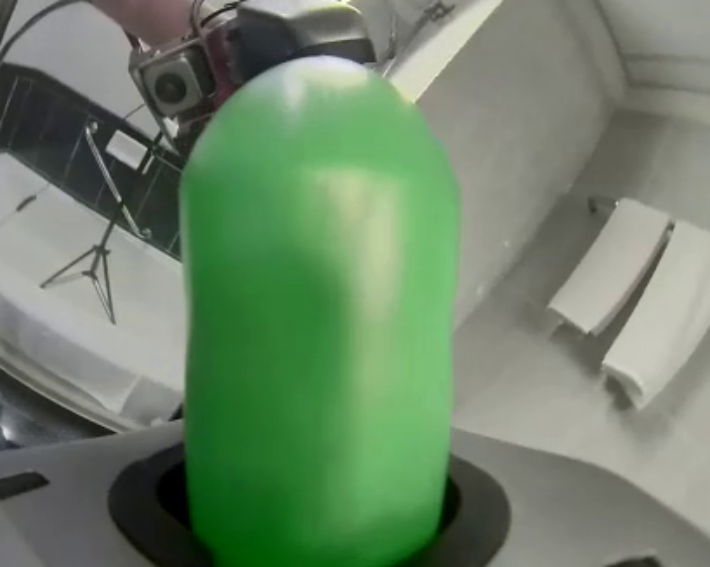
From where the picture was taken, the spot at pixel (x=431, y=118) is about 0.52 metres away.
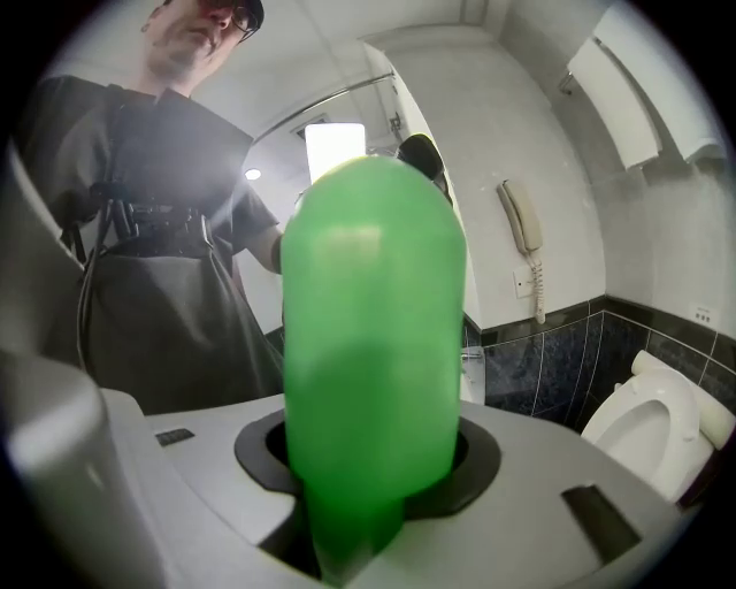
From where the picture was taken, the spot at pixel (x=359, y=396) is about 0.04 metres away.
